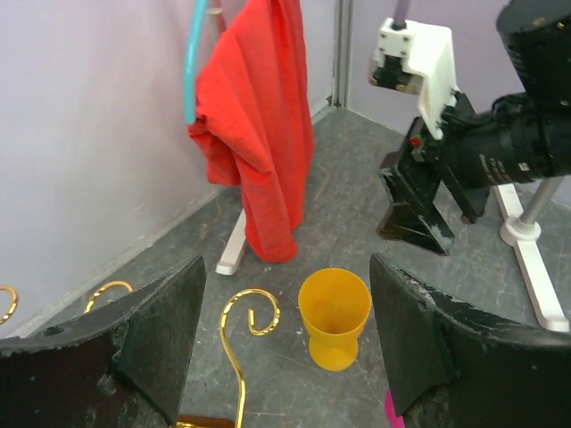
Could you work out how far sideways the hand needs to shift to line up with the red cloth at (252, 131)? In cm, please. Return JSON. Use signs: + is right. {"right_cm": -3.9}
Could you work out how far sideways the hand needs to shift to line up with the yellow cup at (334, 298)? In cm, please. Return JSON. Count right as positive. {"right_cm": 6.1}
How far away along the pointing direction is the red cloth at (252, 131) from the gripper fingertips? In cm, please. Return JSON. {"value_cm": 24.1}
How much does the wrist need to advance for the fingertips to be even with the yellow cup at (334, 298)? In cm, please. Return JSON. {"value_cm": 12.9}
